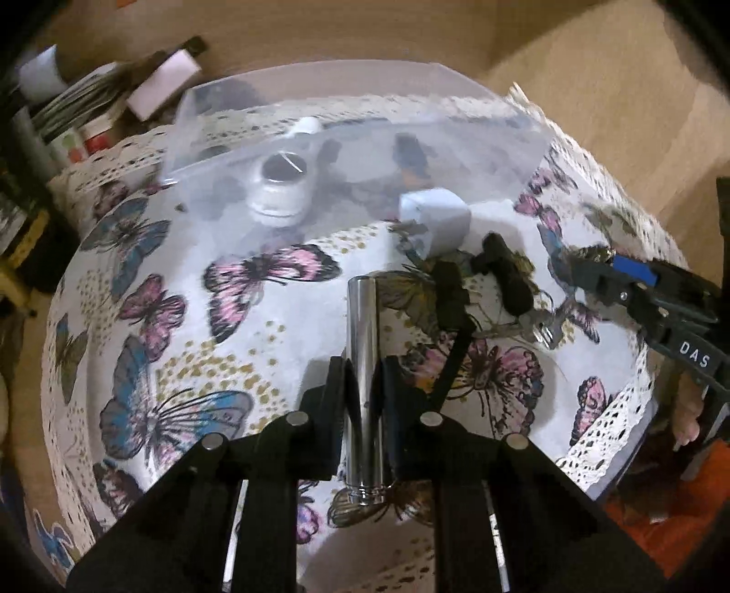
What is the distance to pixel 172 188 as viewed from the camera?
0.581 ft

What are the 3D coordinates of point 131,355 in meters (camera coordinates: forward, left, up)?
(0.113, 0.130, -0.033)

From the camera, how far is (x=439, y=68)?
0.722 ft

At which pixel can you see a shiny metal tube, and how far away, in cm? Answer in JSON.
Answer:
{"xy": [363, 347], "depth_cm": 11.7}

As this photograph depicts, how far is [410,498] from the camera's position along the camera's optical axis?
100 mm

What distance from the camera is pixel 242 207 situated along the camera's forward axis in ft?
0.40

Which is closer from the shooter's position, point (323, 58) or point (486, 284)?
point (486, 284)

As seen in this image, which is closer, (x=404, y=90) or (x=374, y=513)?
(x=374, y=513)

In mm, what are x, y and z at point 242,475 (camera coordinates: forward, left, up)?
(63, 35, -51)

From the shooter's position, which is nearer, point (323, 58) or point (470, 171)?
point (470, 171)

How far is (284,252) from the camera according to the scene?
15.9cm

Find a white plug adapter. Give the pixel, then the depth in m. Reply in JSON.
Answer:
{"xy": [437, 218], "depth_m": 0.146}

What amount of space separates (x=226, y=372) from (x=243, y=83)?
0.23m

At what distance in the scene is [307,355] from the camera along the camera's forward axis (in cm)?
13.1

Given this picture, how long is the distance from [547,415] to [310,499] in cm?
13.0

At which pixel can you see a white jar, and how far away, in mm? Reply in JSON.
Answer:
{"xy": [281, 194], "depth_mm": 126}

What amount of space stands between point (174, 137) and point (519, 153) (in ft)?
0.73

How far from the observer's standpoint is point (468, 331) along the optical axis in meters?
0.15

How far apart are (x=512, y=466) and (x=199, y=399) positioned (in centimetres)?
12.9

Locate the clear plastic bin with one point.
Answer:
(409, 118)

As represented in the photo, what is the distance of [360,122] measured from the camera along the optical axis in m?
0.26
